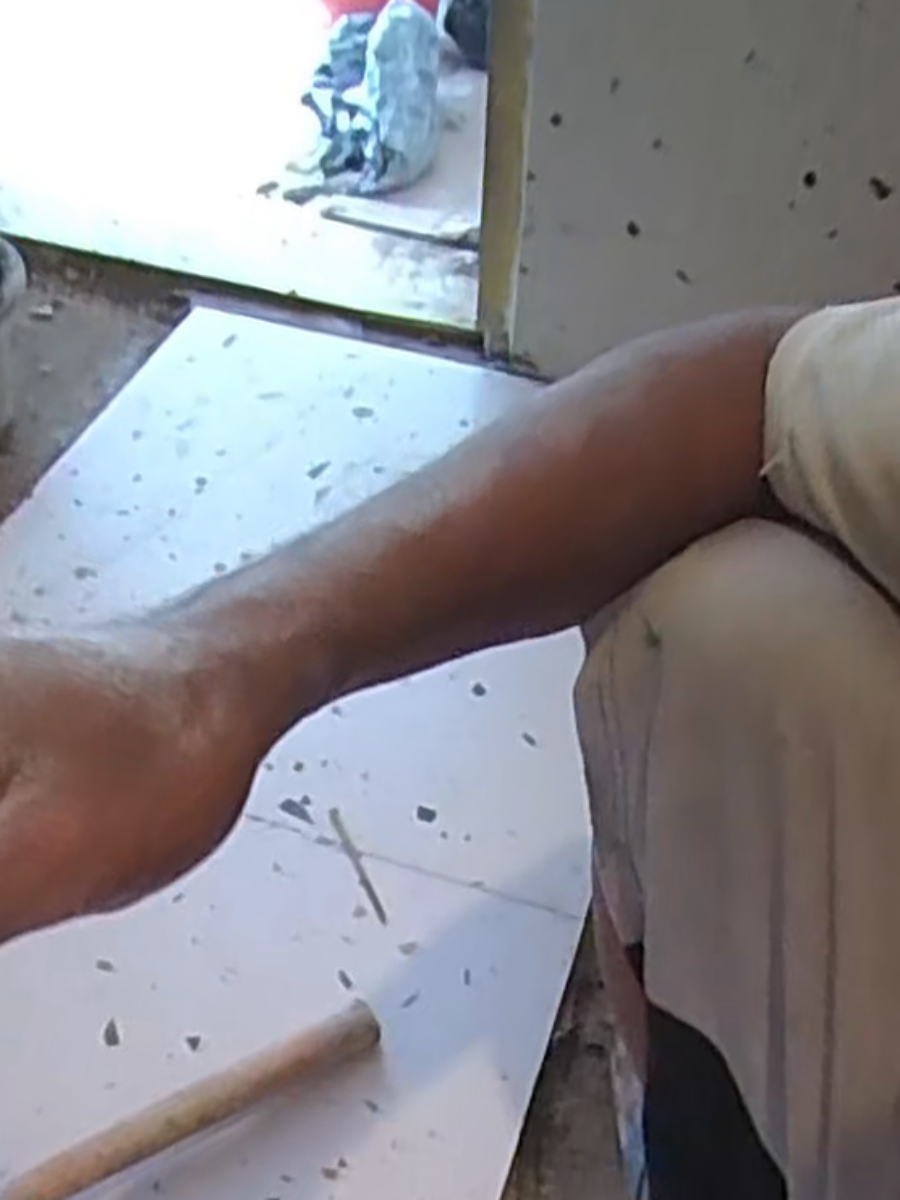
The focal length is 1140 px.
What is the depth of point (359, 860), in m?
0.812
